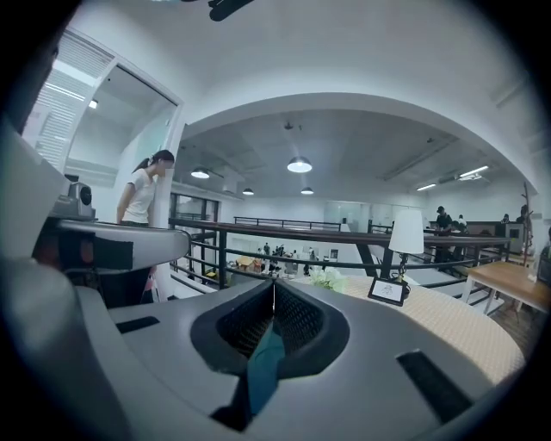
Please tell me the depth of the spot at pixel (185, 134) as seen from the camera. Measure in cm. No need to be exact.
130 cm.
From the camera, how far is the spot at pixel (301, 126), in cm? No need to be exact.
242 cm.
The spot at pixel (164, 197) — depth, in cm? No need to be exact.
105 cm.
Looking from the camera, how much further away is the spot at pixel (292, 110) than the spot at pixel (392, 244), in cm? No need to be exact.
59 cm.
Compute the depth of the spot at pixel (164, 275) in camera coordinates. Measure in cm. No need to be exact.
104 cm.
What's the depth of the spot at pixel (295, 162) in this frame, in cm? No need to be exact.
232 cm.
